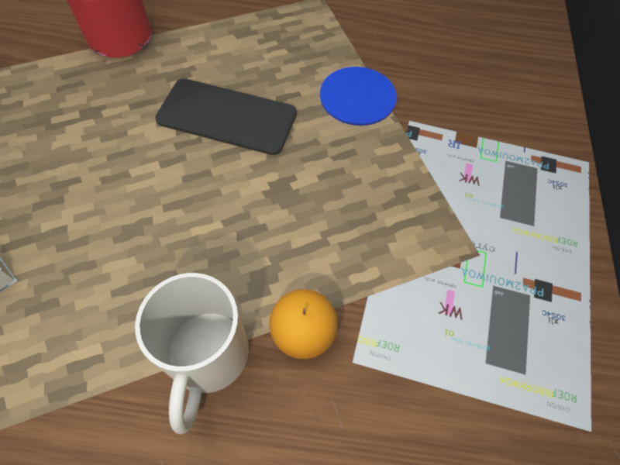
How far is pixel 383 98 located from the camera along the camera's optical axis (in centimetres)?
56.1

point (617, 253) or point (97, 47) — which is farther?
point (97, 47)

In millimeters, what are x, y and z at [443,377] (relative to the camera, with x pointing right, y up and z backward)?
(119, -130, -411)

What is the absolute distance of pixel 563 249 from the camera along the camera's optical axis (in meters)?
0.476

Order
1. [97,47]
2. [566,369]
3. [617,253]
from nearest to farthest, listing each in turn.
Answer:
[566,369]
[617,253]
[97,47]

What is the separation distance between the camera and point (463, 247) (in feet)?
1.551

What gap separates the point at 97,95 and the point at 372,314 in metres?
0.416

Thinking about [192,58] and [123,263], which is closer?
[123,263]

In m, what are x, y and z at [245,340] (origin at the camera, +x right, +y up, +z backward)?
(-0.055, -0.091, -0.389)

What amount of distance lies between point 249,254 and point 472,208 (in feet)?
0.795

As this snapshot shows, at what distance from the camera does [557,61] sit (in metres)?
0.608

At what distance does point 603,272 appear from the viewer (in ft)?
1.526

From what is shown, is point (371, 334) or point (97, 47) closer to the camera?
point (371, 334)

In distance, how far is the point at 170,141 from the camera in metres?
0.527

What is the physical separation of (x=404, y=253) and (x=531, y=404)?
17.5cm

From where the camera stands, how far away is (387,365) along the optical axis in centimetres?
41.5

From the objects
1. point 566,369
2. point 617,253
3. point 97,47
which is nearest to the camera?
point 566,369

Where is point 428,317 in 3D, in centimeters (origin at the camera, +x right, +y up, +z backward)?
(11.2, -8.1, -43.7)

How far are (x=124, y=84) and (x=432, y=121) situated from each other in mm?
378

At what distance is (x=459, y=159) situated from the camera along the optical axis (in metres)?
0.527

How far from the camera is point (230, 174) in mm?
507

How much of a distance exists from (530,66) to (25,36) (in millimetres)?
662

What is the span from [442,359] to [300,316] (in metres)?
0.143
